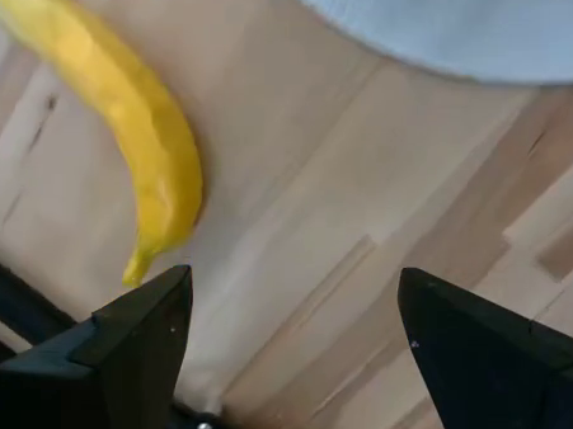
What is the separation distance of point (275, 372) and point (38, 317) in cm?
16.4

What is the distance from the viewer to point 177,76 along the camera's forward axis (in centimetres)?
23.0

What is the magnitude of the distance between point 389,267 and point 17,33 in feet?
0.79

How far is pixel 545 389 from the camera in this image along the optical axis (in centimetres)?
6.2

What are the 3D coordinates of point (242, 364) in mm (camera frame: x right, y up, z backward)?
(-30, -102, -277)

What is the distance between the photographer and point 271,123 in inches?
9.15

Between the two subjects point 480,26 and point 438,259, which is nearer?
point 480,26

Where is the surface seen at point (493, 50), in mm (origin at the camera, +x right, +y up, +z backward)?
(104, 83, -211)

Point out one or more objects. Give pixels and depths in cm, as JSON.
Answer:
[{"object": "yellow banana", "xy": [112, 98], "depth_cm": 20.1}]

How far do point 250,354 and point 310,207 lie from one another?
4.31 inches

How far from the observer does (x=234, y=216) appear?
0.25 meters

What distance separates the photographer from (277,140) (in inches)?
9.23

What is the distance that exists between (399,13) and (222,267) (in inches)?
6.84

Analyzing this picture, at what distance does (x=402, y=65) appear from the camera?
0.22 m

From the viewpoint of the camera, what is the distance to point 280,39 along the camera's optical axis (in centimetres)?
22.0

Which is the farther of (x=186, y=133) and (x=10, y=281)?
(x=10, y=281)

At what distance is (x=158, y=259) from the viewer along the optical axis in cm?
26.2
